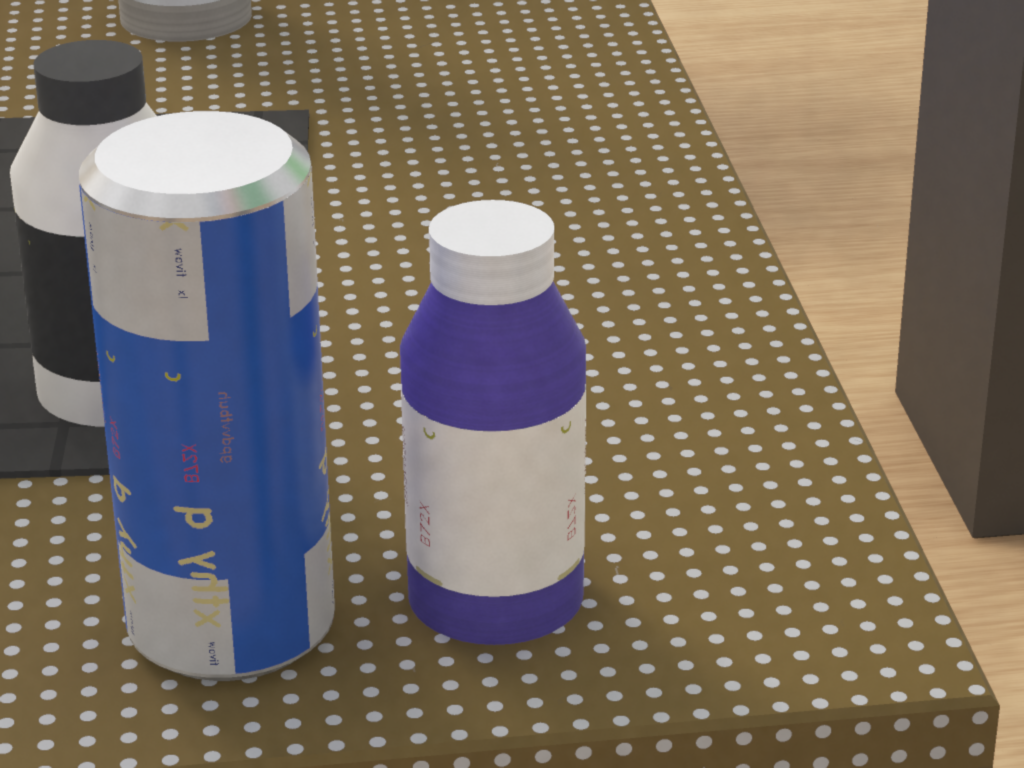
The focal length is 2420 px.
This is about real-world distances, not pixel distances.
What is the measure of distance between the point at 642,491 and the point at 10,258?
0.24 meters

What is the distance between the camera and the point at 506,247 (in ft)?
1.87

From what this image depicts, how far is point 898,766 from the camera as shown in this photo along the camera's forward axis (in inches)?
23.60

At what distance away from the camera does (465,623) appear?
2.007 ft

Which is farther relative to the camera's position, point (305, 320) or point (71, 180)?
point (71, 180)

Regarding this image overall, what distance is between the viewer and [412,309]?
30.24 inches

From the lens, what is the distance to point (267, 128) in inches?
22.19

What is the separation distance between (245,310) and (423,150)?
333 mm

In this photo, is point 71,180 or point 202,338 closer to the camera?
point 202,338

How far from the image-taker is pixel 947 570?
201.1 centimetres

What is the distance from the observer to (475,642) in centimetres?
61.4

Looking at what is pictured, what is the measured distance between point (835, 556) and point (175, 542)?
181 mm

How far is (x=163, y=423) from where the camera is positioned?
22.06 inches

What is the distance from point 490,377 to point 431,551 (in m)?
0.06

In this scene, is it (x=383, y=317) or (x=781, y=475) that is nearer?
(x=781, y=475)

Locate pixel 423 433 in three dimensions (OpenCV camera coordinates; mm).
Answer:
(-22, 12, 591)

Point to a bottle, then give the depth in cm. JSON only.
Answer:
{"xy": [494, 432], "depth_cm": 58.2}

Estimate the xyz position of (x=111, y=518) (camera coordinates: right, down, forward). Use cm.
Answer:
(-11.0, 3.7, 66.5)
